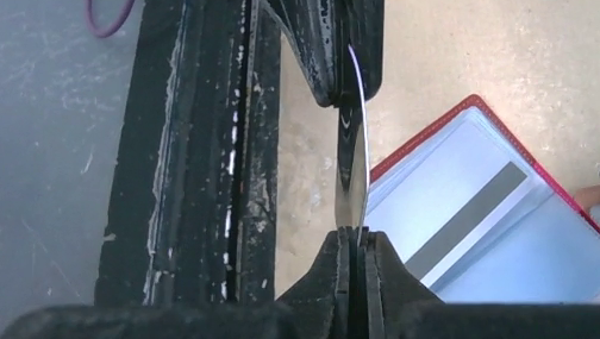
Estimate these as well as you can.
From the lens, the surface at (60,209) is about 455 mm away.
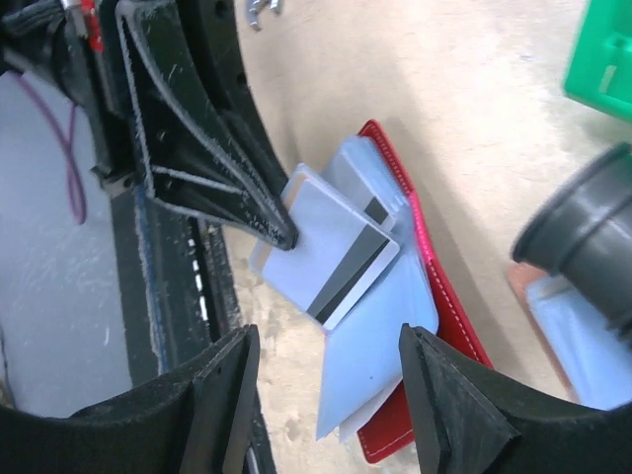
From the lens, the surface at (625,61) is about 146 mm away.
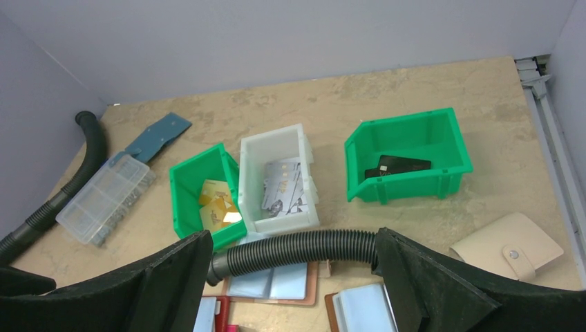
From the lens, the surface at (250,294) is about 464 mm away.
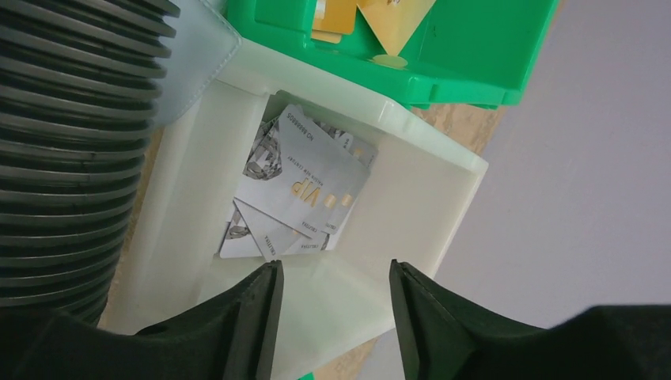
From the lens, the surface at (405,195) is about 245 mm away.
